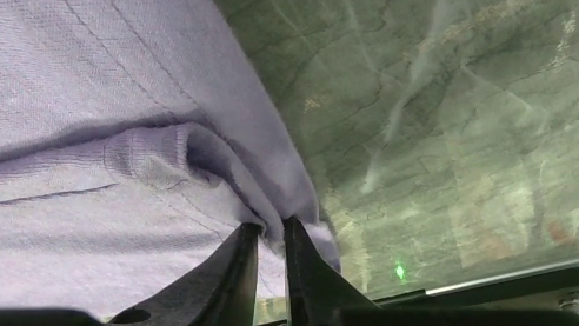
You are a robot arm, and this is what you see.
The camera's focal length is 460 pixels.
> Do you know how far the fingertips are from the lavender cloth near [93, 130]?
70 mm
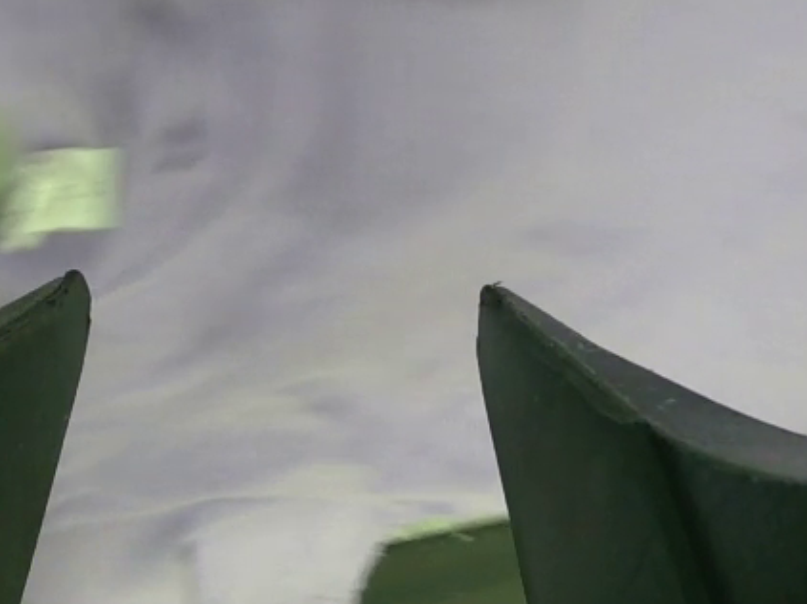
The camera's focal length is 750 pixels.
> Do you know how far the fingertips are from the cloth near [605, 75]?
166 mm
